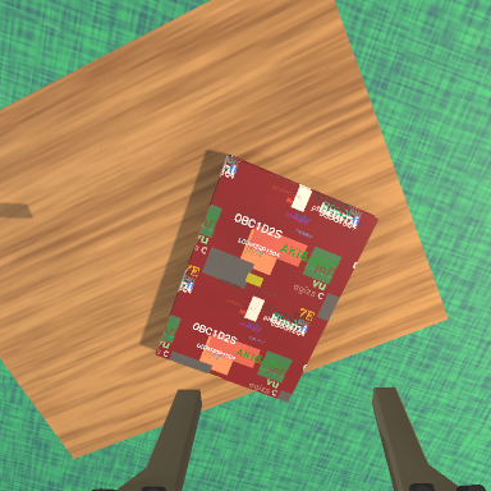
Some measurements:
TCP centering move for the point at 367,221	Right: 2.4 inches, then up: 0.3 inches
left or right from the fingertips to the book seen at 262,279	Left
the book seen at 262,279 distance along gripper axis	6.0 inches
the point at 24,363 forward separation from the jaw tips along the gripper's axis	6.1 inches
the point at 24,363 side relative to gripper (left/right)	Left
